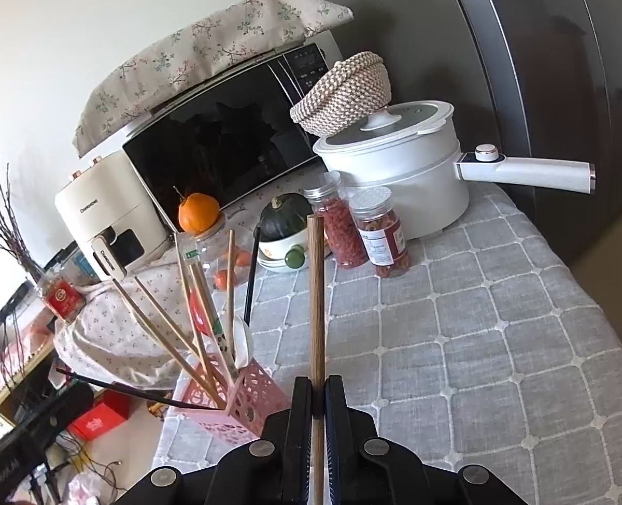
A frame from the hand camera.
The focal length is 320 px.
I'm wondering how far the spot at pixel 399,472 is from the spot at pixel 273,169. (in centimeters)
65.8
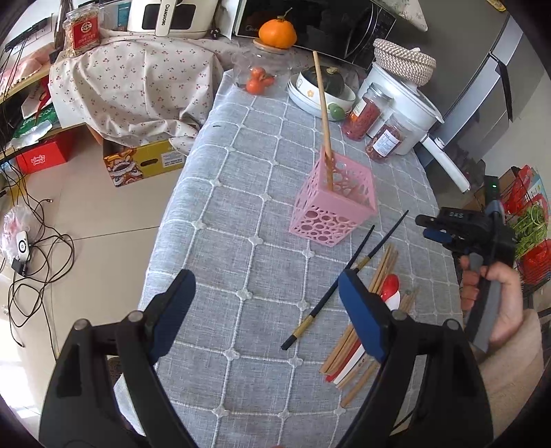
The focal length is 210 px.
I'm wondering how far the spot at pixel 130,67 is from the spot at pixel 184,278. (in centimeters)
53.2
